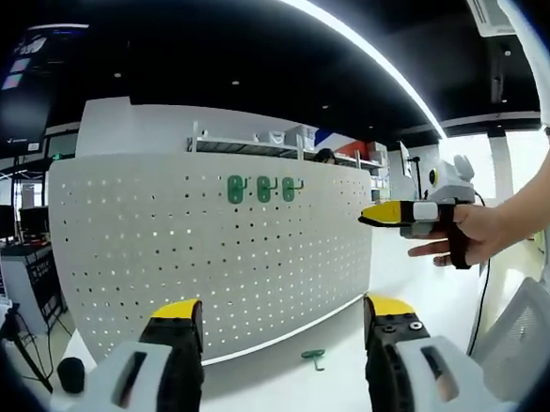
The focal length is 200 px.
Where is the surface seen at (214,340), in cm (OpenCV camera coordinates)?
(-10.8, 23.5, 28.0)

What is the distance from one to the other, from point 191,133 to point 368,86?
2.80 metres

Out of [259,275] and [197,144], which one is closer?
[259,275]

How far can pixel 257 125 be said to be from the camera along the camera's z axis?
309.5 cm

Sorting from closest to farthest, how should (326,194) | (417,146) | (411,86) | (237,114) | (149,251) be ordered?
(149,251)
(326,194)
(411,86)
(237,114)
(417,146)

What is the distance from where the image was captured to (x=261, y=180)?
332mm

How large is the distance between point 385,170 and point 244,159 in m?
5.27

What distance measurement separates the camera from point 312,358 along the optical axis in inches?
11.23

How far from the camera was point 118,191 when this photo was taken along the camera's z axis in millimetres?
212

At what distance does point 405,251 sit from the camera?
869mm

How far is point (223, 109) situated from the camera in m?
2.78

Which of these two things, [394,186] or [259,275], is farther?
[394,186]

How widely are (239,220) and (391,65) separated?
8.469 feet

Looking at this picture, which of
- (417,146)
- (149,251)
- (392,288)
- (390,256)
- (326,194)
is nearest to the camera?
(149,251)

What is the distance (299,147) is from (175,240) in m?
2.73

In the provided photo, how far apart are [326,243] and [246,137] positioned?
2.89m

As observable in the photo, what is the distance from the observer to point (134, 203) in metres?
0.23

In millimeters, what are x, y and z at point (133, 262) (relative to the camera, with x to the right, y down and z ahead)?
(-201, 79, 222)

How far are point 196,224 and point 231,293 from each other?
0.13 meters

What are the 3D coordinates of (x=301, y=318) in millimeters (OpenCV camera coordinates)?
(56, 247, 383)

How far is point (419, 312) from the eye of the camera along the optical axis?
1.146ft

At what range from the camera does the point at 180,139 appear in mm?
2451

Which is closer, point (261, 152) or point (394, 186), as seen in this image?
point (261, 152)
